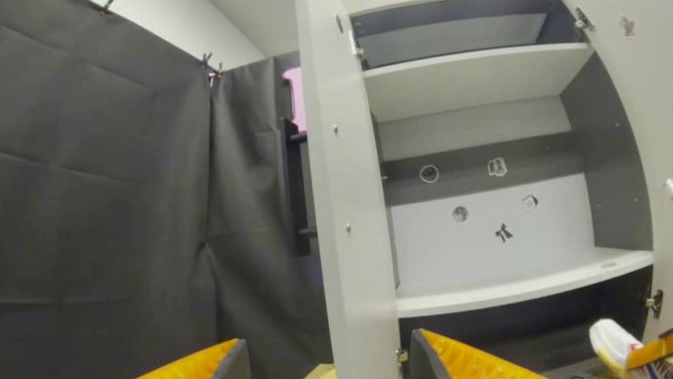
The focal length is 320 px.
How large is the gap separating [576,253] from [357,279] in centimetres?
67.3

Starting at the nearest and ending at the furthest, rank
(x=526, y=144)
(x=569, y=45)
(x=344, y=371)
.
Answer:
(x=344, y=371)
(x=569, y=45)
(x=526, y=144)

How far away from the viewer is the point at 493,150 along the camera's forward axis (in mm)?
743

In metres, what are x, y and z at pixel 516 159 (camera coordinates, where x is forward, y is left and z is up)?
(0.719, -0.460, 0.083)

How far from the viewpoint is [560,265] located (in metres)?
0.628

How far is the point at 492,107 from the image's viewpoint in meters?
0.763

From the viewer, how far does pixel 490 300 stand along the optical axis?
16.83 inches

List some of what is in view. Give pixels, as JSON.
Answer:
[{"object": "white shoe", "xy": [609, 337]}]

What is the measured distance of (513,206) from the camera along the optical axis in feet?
2.302

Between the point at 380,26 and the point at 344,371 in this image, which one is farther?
the point at 380,26

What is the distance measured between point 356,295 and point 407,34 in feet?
2.697

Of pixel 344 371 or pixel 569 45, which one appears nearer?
pixel 344 371

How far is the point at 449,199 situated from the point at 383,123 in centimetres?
29.4

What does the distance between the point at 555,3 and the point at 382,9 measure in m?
0.500

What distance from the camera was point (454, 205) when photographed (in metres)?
0.749

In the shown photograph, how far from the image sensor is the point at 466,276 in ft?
2.314

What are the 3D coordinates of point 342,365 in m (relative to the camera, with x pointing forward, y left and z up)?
(0.231, -0.006, -0.168)

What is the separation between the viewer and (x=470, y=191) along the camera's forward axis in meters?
0.743
